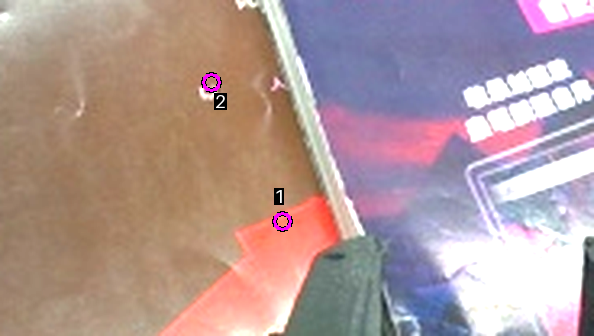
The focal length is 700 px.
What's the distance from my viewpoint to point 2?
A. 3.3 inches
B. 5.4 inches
B
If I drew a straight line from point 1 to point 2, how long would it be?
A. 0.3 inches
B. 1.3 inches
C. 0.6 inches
B
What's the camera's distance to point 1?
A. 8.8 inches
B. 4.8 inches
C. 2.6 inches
B
